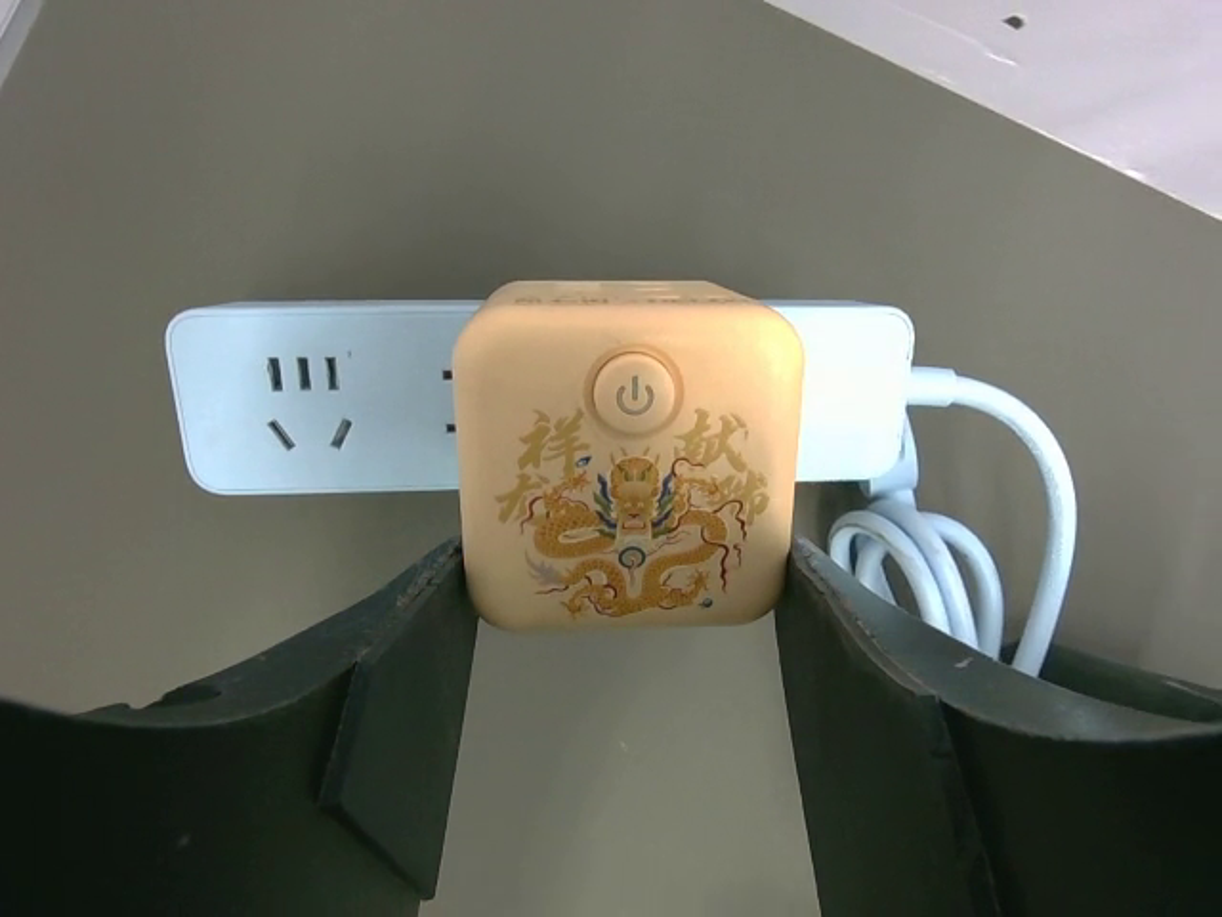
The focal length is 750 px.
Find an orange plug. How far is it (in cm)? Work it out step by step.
Pixel: (629, 449)
Endpoints: (458, 458), (798, 448)
Size in pixels = √((798 − 458)² + (458 − 448)²) = 340 px
Actual size ≈ 5.6 cm
Depth = focal length × actual size ÷ size in pixels = 750 × 5.6 ÷ 340 = 12.4 cm
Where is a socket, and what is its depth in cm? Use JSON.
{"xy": [306, 404], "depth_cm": 17.0}
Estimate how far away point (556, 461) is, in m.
0.121
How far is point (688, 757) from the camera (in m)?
0.243
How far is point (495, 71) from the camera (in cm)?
25.7
